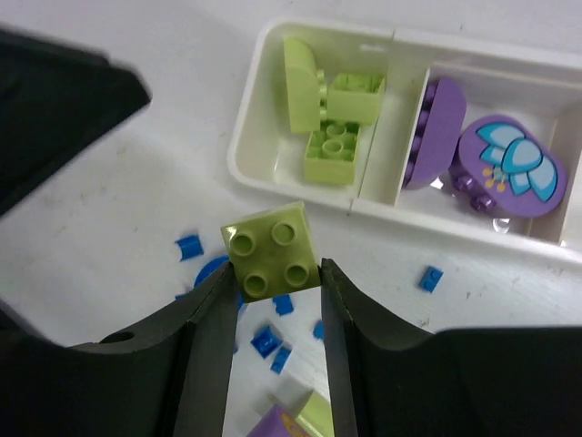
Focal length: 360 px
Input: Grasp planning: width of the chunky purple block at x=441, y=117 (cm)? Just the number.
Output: 2.4
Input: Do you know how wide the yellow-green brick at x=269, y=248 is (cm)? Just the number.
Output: 3.1
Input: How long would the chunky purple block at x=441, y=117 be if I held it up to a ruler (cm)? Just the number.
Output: 6.2
